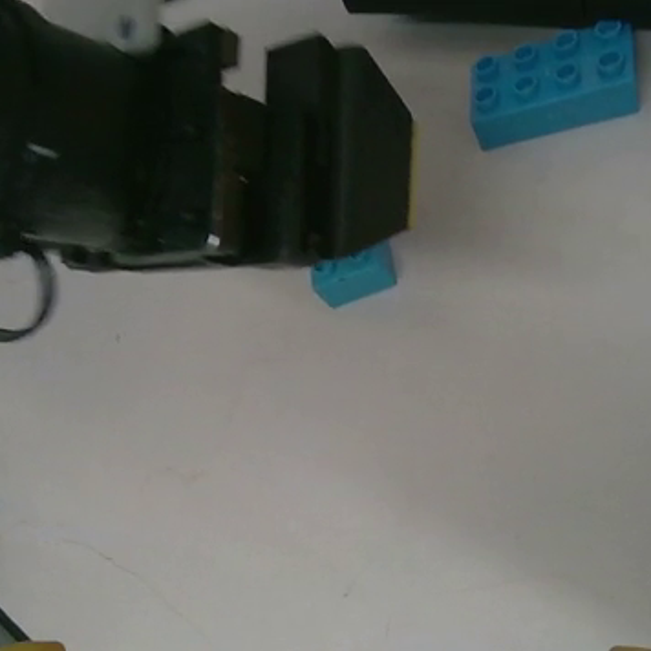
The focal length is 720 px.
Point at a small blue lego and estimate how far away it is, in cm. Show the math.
Position in the image: (571, 81)
Edge pixels: (470, 104), (635, 63)
Size in pixels = sqrt((635 - 470)**2 + (104 - 63)**2) = 170 px
True size ~ 6.3 cm
Depth = focal length * true size / size in pixels = 720 * 6.3 / 170 = 26.7 cm
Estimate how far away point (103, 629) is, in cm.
32.5
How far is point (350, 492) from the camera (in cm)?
28.8
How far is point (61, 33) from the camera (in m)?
0.17
